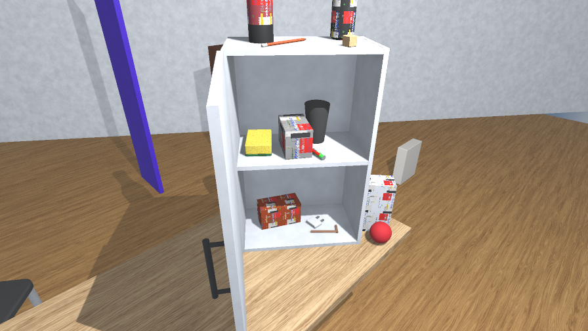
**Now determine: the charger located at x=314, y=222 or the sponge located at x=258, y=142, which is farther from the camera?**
Looks like the charger.

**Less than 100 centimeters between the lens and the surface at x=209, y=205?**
no

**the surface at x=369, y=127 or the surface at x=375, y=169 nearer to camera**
The surface at x=369, y=127, by the look of it.

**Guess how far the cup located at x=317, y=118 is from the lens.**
The cup located at x=317, y=118 sits about 87.4 centimeters away.

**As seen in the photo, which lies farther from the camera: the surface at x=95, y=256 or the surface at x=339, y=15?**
The surface at x=95, y=256 is farther.

